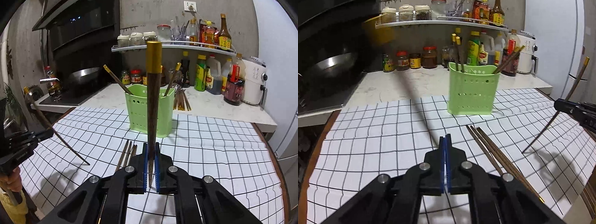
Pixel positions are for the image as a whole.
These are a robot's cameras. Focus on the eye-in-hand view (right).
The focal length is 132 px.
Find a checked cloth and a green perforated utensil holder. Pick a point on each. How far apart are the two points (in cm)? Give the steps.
Checked cloth: pixel (369, 135), depth ≈ 29.1 cm
Green perforated utensil holder: pixel (472, 90), depth ≈ 34.3 cm
Difference in the image plane ≈ 29.0 cm
Depth difference = 34.3 - 29.1 = 5.2 cm
Straight-line distance = sqrt(difference in the image plane^2 + depth difference^2) = sqrt(29.0^2 + 5.2^2) = 29.5 cm
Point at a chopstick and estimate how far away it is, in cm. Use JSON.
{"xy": [418, 105], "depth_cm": 41.7}
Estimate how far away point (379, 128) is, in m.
0.316
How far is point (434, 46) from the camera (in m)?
0.754
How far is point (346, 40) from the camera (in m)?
0.554
